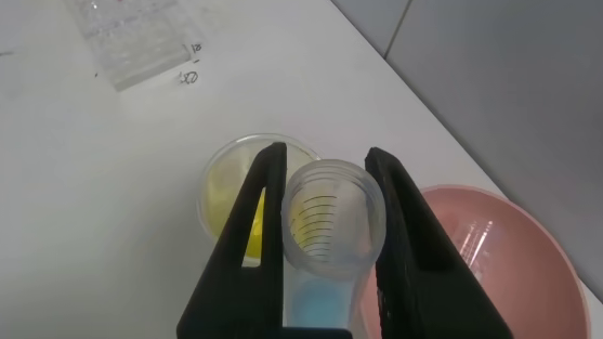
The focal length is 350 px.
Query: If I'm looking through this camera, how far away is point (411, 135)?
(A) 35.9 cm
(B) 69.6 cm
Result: A
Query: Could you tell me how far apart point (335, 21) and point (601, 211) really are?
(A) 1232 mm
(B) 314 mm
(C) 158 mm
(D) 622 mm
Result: B
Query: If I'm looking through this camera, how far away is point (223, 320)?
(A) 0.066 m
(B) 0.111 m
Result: A
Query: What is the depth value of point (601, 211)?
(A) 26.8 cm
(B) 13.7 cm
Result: A
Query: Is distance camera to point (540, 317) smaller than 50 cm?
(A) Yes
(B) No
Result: A
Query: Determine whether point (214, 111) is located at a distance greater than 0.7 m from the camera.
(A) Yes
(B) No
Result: B
